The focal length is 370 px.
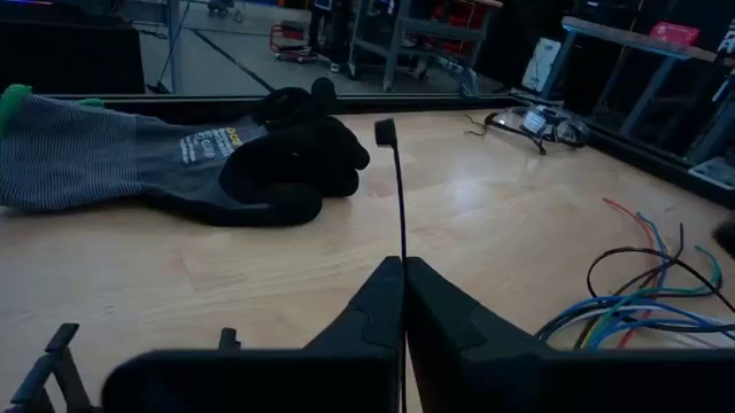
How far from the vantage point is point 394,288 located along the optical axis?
0.082 metres

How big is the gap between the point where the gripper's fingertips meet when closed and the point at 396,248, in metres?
0.142

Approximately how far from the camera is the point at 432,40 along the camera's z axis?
11.543 feet

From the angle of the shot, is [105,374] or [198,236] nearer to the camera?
[105,374]

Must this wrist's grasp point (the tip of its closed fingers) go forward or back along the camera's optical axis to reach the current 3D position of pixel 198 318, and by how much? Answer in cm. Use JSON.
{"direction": "forward", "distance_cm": 6.3}

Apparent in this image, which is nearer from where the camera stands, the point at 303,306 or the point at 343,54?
the point at 303,306

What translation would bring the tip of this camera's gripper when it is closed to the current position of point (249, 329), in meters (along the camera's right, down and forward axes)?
(-0.066, 0.037, 0.064)

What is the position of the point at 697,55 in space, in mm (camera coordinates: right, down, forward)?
(1757, -826, 1973)

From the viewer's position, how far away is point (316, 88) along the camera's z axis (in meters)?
0.288

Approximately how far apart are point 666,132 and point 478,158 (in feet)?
9.593

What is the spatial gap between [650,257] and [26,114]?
18.13 inches

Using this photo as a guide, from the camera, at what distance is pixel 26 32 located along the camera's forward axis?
4.111 feet

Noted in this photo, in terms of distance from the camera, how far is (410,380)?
0.558ft

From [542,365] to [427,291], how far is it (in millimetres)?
45

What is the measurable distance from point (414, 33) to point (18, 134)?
359.3cm

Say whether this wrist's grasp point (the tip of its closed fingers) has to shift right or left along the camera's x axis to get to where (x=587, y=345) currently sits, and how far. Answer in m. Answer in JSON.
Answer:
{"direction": "right", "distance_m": 0.114}

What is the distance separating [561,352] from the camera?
3.7 centimetres

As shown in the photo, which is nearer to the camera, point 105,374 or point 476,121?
point 105,374

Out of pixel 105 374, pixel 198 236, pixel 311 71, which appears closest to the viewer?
pixel 105 374

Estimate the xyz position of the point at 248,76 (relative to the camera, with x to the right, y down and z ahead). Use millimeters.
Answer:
(-977, -1075, 2983)

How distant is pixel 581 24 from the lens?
224.5 centimetres

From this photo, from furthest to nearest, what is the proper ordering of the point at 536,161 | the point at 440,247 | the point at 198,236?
the point at 536,161 → the point at 440,247 → the point at 198,236

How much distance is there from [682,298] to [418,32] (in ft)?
11.290

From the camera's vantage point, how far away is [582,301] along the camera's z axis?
0.242 metres

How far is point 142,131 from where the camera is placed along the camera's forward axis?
254 mm

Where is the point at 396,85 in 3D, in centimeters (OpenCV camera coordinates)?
(24.8, -115.0, 343.7)

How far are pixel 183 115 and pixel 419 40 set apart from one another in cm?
356.5
